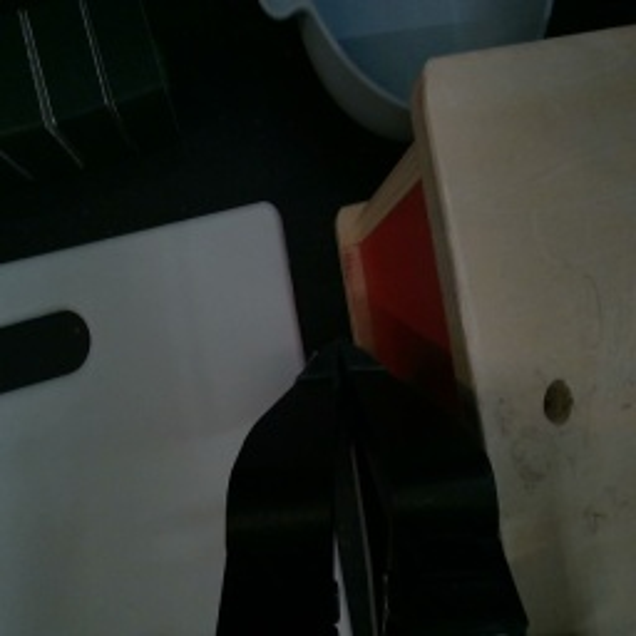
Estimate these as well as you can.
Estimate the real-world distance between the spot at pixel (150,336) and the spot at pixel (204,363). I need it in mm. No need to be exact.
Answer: roughly 26 mm
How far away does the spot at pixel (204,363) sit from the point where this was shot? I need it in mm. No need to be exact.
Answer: roughly 181 mm
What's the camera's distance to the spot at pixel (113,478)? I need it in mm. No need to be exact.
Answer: roughly 169 mm
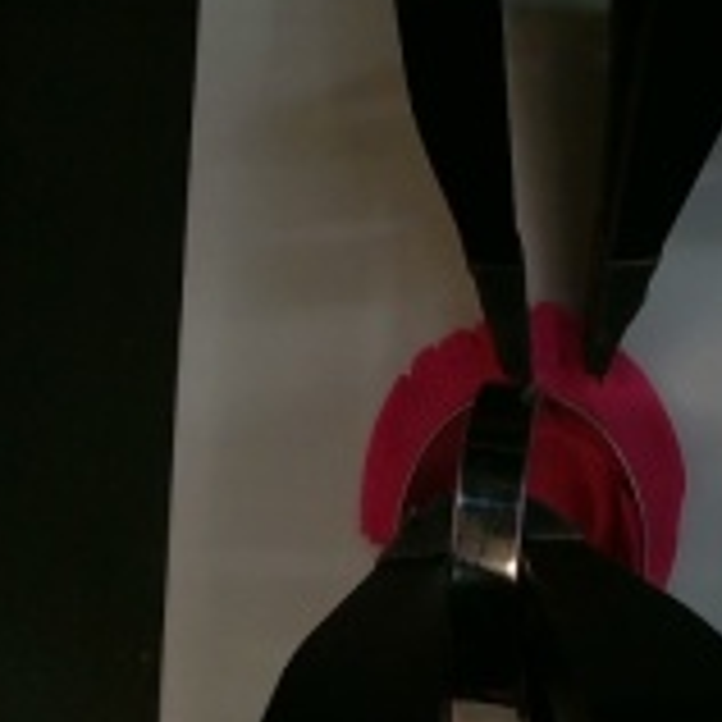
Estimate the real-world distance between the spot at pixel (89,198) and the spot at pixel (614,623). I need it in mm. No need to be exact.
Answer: roughly 199 mm
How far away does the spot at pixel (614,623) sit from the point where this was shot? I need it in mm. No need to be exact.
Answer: roughly 85 mm
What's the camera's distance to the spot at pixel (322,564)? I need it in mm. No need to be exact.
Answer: roughly 191 mm
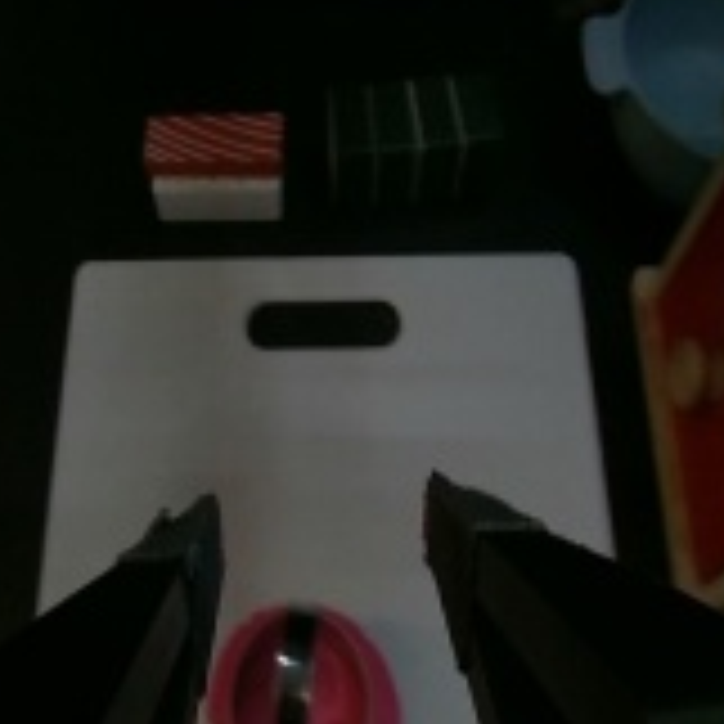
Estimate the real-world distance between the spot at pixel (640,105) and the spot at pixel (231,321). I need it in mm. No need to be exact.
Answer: roughly 212 mm
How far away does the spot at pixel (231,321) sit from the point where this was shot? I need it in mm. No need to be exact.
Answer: roughly 358 mm
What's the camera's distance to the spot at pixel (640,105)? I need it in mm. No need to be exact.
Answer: roughly 359 mm
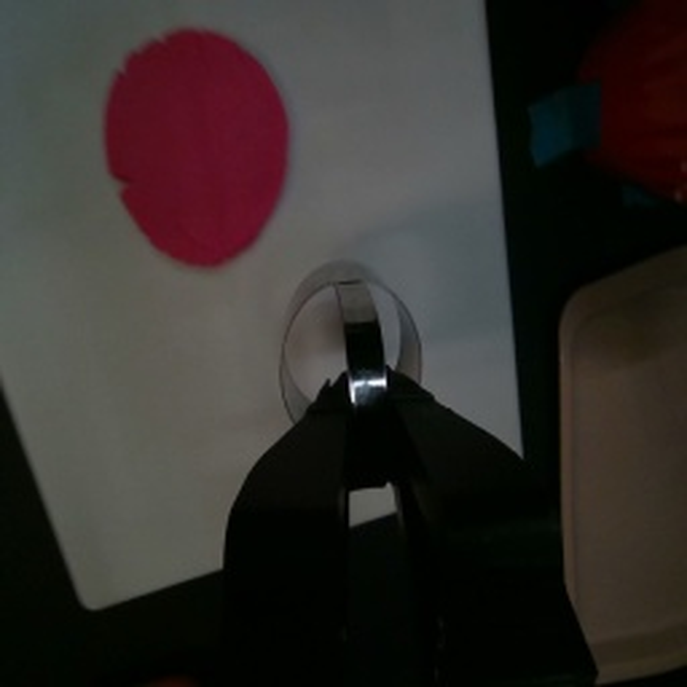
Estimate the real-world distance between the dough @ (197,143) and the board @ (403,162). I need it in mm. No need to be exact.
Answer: roughly 94 mm
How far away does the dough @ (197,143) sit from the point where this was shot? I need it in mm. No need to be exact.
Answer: roughly 185 mm
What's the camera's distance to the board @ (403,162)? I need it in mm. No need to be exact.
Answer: roughly 198 mm
